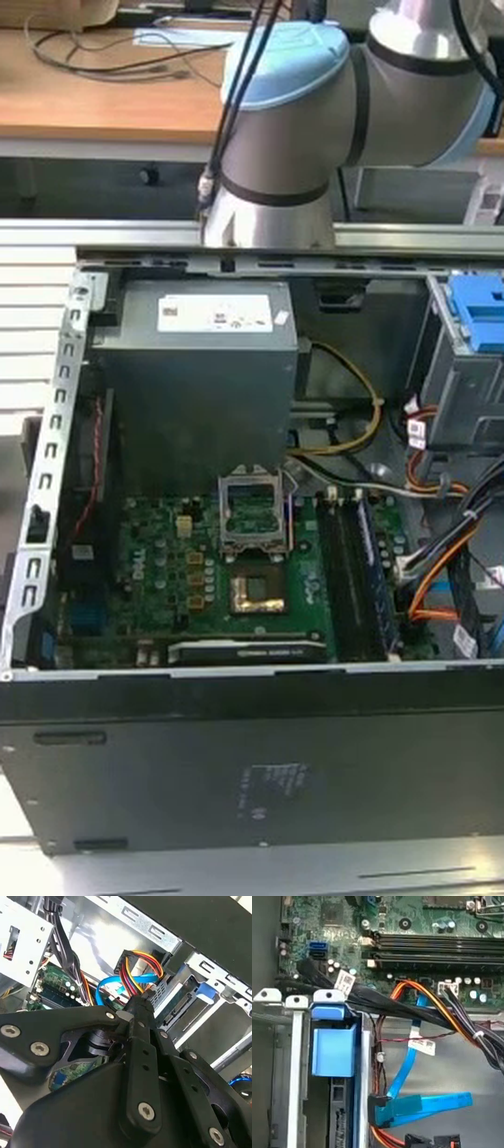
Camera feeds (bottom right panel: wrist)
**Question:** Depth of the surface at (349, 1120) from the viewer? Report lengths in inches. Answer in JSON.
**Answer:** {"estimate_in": 8}

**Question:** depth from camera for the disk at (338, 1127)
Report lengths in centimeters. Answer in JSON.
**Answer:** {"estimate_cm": 20}

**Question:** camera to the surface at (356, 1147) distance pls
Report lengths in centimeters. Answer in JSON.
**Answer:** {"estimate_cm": 21}

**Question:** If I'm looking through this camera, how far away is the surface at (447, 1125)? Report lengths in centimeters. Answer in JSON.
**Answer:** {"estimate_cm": 35}

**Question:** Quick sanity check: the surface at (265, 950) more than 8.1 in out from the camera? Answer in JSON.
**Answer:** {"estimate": true}

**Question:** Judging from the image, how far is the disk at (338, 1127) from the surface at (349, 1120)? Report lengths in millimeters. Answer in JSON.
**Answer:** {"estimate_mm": 8}

